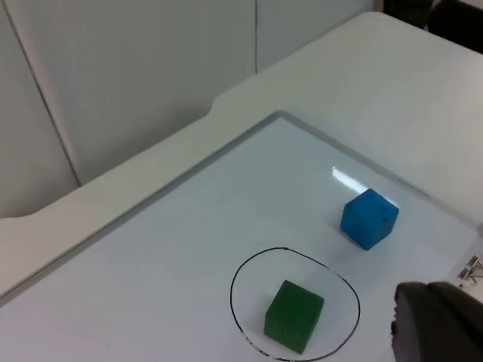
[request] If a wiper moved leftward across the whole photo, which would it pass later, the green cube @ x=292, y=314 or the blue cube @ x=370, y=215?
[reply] the green cube
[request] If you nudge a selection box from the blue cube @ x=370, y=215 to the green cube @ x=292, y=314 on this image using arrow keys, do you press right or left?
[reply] left
